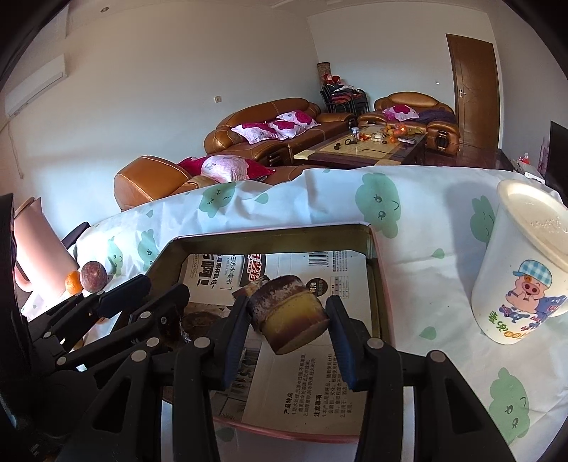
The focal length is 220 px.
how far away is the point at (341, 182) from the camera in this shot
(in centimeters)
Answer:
Looks like 20.4 cm.
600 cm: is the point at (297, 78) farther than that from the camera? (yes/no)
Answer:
no
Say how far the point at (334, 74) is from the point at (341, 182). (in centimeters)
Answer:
Best guess: 453.5 cm.
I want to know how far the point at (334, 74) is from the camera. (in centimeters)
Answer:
The depth is 323.0 cm.
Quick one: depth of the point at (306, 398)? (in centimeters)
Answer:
Close to 11.2 cm.
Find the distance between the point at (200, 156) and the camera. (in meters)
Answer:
About 2.353 m.
